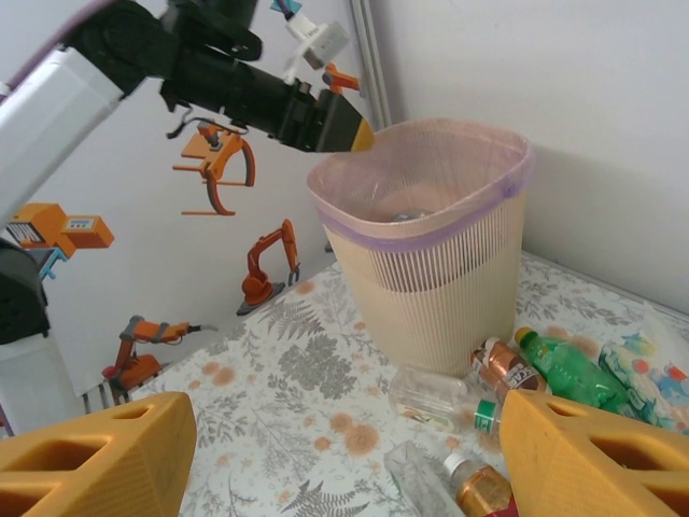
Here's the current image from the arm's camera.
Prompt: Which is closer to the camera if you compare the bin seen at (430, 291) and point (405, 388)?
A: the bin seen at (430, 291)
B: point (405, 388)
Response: A: the bin seen at (430, 291)

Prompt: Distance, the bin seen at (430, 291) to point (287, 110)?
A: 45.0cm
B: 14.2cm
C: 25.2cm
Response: C: 25.2cm

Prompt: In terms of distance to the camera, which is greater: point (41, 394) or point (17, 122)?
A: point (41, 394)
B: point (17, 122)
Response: A: point (41, 394)

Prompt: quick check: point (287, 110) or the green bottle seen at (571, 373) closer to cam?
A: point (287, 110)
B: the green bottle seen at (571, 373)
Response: A: point (287, 110)

